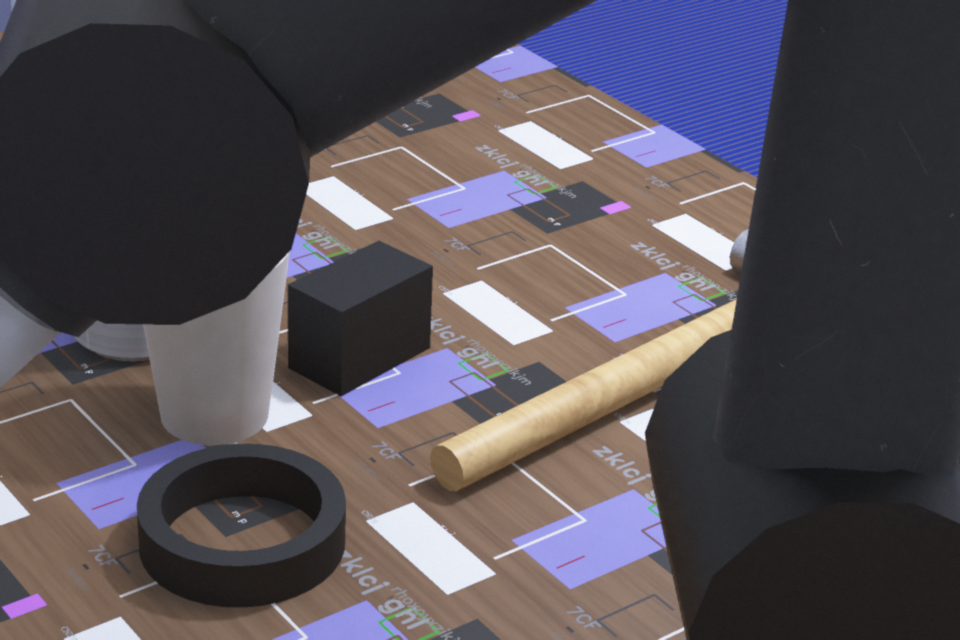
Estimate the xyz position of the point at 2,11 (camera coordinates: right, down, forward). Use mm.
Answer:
(-566, -366, 2381)

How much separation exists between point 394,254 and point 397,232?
0.444ft

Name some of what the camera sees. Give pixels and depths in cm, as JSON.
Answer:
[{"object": "block", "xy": [359, 317], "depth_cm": 106.4}]

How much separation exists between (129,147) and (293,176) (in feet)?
0.16

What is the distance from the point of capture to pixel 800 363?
0.61 m

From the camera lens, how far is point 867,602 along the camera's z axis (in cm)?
62.5

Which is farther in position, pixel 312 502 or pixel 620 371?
pixel 620 371

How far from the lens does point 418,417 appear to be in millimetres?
1064

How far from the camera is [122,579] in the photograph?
3.069 feet

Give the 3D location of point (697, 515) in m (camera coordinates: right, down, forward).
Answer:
(0.070, 0.063, 0.643)

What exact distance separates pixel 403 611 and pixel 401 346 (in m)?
0.21

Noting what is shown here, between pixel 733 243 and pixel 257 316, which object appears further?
pixel 733 243

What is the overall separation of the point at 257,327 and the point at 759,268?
0.43 metres

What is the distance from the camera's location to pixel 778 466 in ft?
2.06

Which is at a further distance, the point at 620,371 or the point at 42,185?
the point at 620,371

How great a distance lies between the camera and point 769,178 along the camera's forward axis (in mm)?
604

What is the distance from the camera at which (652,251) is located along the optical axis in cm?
123.4

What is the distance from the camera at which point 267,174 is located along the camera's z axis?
609 mm
